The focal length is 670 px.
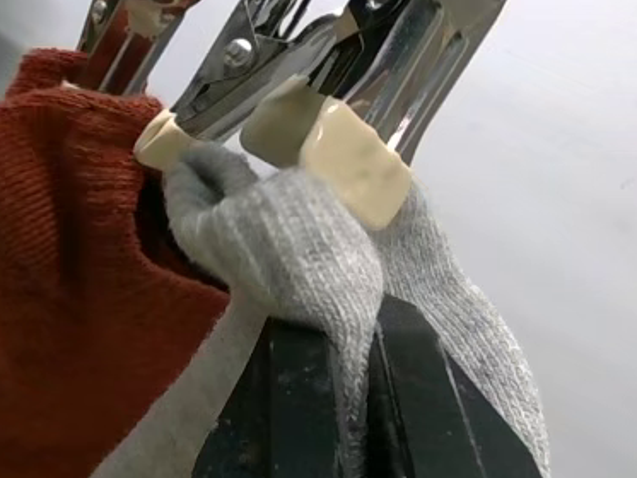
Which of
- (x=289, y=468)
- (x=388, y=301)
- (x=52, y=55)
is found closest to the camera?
(x=289, y=468)

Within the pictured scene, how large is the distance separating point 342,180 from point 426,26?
0.104ft

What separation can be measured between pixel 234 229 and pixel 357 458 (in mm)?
30

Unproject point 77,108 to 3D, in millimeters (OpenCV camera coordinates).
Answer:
(-45, -25, 122)

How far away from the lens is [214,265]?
0.285 feet

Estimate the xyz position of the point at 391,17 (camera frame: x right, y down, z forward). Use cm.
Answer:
(1.2, -3.5, 10.6)

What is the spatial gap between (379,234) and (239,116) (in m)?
0.044

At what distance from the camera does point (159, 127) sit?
12.6cm

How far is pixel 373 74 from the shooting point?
10.8 cm

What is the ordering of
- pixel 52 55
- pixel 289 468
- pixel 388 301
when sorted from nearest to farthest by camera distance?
pixel 289 468, pixel 388 301, pixel 52 55

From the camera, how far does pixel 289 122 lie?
0.101 metres

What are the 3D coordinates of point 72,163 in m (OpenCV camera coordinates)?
(-0.047, -0.014, 0.124)

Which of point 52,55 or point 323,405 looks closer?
point 323,405

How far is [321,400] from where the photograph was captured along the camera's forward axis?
0.068m

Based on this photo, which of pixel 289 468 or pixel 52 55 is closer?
pixel 289 468

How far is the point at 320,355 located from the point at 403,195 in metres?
0.036

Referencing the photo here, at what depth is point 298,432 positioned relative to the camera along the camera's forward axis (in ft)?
0.212

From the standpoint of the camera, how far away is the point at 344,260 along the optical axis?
0.265 ft

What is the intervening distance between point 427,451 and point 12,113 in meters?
0.096

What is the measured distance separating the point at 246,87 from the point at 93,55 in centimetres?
3.7

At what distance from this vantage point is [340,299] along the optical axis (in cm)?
7.8

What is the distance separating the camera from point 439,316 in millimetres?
96
